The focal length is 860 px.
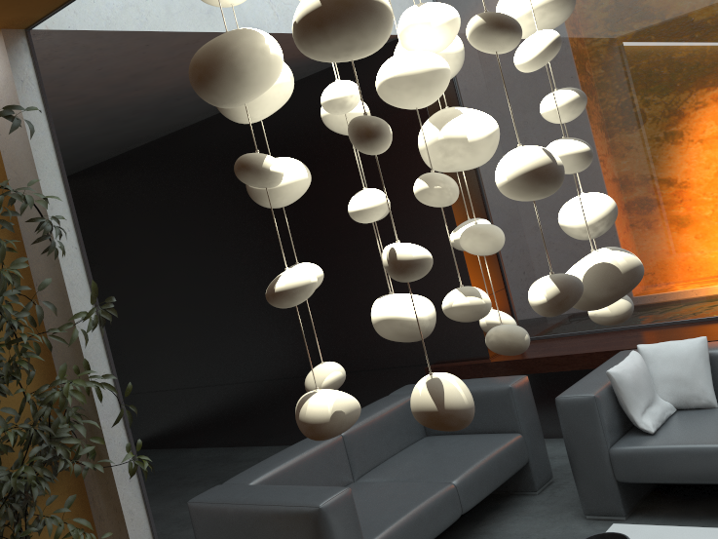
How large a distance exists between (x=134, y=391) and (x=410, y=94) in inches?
320

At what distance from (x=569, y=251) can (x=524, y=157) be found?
5184 millimetres

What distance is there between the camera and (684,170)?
5676mm

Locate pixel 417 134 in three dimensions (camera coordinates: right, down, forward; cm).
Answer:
(42, -98, 627)

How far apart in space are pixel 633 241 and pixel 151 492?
14.3ft

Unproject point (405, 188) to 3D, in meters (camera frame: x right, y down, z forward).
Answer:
(0.35, -0.60, 6.43)

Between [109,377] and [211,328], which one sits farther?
[211,328]

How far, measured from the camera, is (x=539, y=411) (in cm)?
614

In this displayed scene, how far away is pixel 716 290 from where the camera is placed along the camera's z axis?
18.8ft

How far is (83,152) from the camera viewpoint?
7690 mm

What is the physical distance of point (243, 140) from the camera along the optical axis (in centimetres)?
734

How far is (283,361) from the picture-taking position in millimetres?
7566

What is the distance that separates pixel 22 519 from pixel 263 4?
309 cm

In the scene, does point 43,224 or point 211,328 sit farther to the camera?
point 211,328

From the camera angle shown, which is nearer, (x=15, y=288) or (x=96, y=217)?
(x=15, y=288)

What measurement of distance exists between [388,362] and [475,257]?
1.14 meters

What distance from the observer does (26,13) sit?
11.7ft

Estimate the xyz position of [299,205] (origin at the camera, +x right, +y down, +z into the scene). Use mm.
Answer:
(-491, -531, 7096)

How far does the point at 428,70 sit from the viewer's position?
1369mm

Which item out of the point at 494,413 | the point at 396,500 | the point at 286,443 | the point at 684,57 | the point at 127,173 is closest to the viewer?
the point at 396,500

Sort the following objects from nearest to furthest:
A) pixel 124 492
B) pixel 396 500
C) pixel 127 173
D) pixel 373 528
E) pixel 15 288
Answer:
pixel 15 288
pixel 124 492
pixel 373 528
pixel 396 500
pixel 127 173

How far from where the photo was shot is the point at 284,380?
761 cm

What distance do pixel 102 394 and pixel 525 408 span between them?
8.19ft
